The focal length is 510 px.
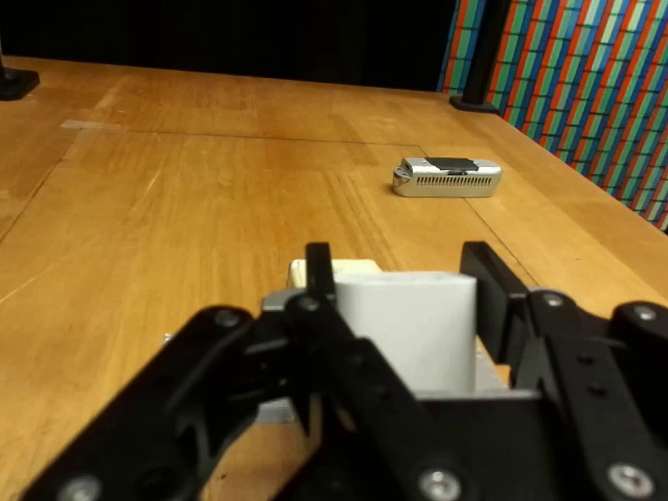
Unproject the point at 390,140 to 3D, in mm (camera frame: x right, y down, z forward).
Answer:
(58, -114, 532)

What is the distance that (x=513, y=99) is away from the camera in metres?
0.931

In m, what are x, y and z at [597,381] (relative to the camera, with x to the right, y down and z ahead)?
(0.047, 0.024, 0.093)

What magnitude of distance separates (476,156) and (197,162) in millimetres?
277

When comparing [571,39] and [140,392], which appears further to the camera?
[571,39]

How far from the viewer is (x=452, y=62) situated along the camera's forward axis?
0.840 m

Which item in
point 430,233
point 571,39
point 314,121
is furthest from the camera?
point 571,39

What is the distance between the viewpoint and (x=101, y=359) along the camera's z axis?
22.0cm

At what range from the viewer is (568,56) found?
90.7 centimetres

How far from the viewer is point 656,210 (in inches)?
44.30

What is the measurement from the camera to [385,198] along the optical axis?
1.333ft

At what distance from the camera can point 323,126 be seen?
1.779 ft

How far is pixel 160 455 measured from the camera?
7.7cm

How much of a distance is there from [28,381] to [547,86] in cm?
94.9

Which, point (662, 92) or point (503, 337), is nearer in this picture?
point (503, 337)

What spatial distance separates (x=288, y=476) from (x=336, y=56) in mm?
629

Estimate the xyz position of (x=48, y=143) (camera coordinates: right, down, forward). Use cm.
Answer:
(-23.5, -8.8, 41.4)

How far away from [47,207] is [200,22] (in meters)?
0.423

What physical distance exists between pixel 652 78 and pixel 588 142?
14.9 centimetres

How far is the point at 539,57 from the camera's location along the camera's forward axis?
898 mm

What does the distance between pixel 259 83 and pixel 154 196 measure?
36.5 centimetres

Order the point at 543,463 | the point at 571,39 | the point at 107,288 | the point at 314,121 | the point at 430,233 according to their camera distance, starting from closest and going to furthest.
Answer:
the point at 543,463 → the point at 107,288 → the point at 430,233 → the point at 314,121 → the point at 571,39

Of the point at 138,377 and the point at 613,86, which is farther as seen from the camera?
the point at 613,86
